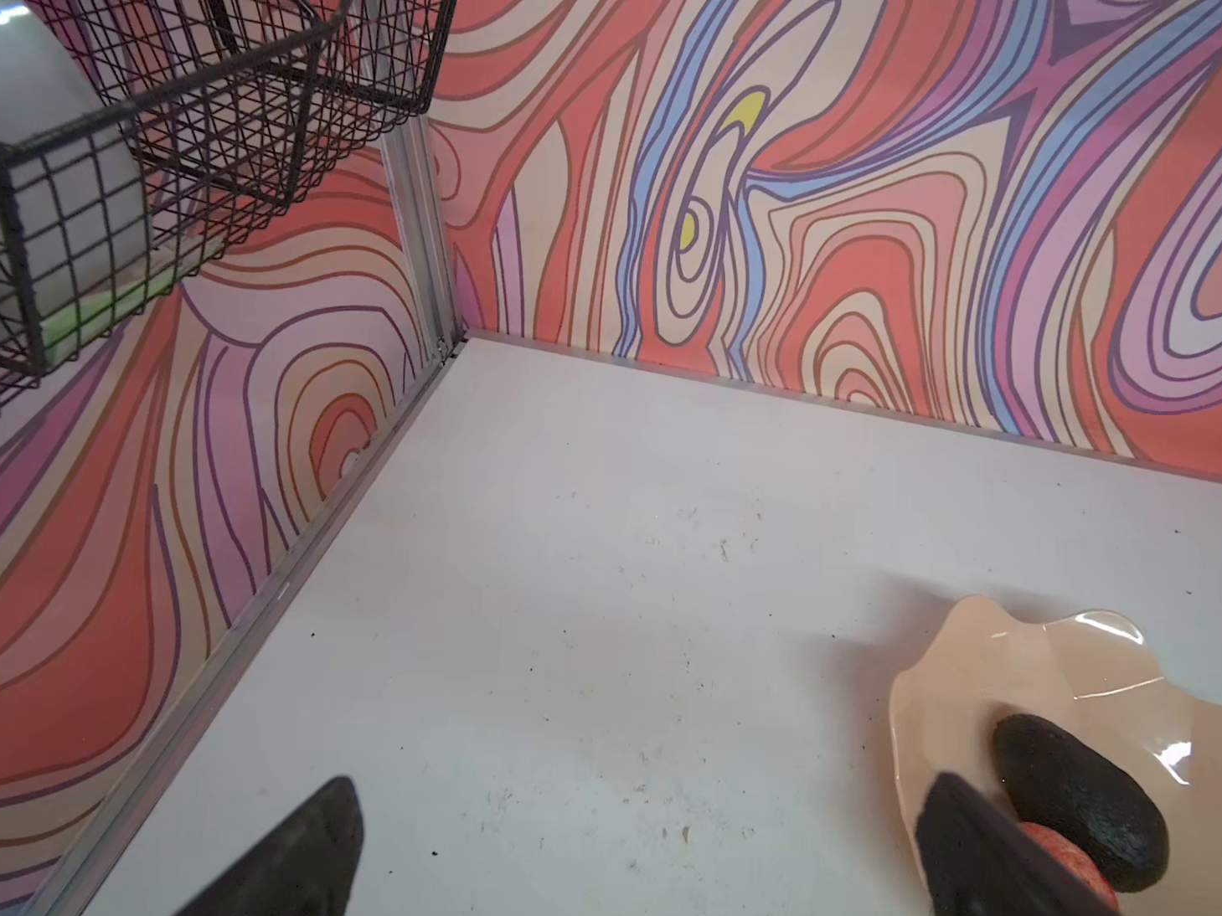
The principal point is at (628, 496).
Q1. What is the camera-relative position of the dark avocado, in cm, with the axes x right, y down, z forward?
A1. (24.4, 15.5, 31.6)

